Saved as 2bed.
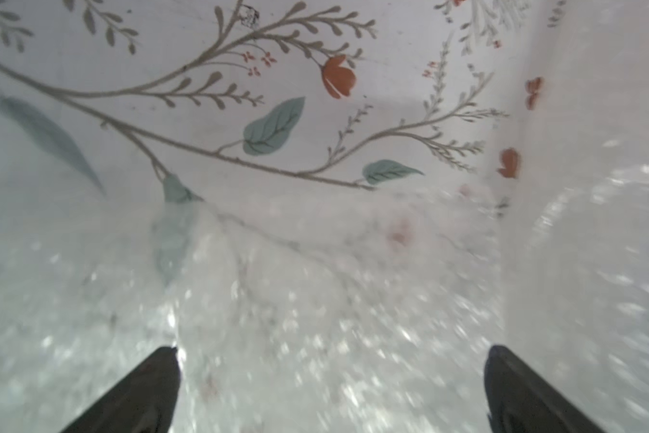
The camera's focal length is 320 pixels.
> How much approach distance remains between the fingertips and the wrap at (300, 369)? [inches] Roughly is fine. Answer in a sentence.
The forward offset of the wrap at (300, 369) from the gripper's fingertips along the gripper's pointing direction is 1 in.
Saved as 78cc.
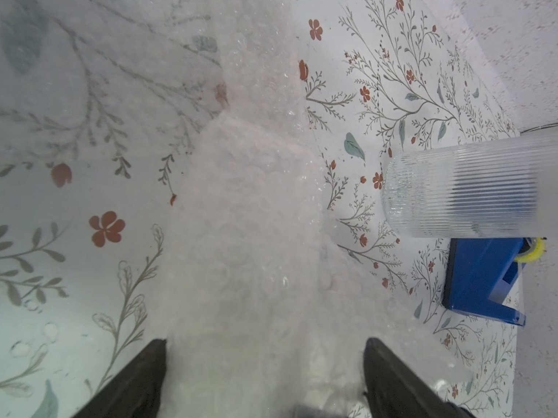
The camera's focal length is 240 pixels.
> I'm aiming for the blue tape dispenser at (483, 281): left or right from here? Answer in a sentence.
Horizontally, the blue tape dispenser at (483, 281) is offset from the gripper to the right.
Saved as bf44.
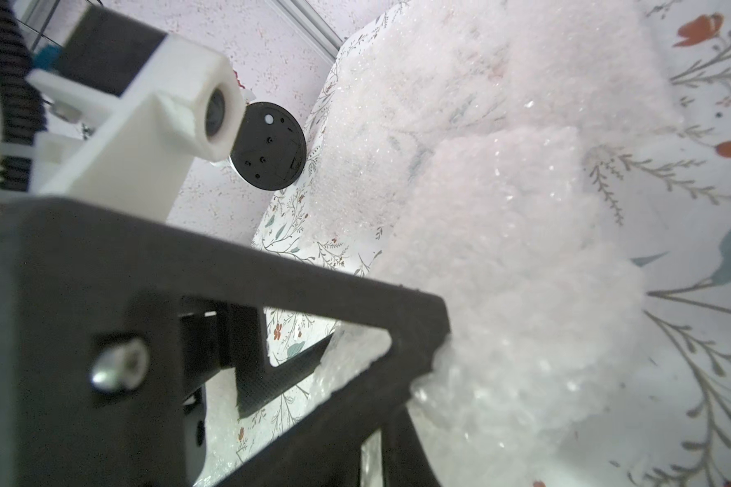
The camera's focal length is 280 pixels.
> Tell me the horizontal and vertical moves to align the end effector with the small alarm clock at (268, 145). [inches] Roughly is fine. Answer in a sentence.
Depth aside, aligning with the small alarm clock at (268, 145) needs a move of 6 in left and 1 in up.
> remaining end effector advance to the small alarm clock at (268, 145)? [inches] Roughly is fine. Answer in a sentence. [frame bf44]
Along the gripper's pointing direction, the small alarm clock at (268, 145) lies ahead of the fingertips by 14 in.
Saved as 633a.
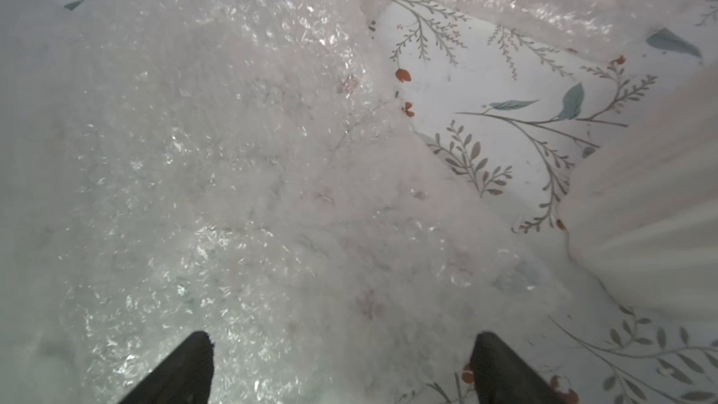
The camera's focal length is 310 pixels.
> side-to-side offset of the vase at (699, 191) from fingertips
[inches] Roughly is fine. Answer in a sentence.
To line the gripper up with the vase at (699, 191), it needs to move 5 in right.
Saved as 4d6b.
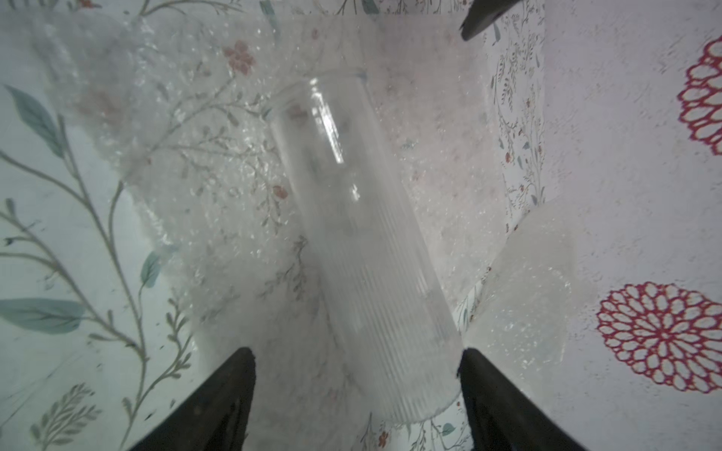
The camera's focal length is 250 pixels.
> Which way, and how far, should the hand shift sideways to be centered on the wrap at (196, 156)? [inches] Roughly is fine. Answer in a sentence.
Seen from the wrist camera, the wrap at (196, 156) is offset from the fingertips by 4 in left.
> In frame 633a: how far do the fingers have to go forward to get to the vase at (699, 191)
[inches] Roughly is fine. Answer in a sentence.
The along-axis distance from the fingertips to the vase at (699, 191) works out to 1 in.
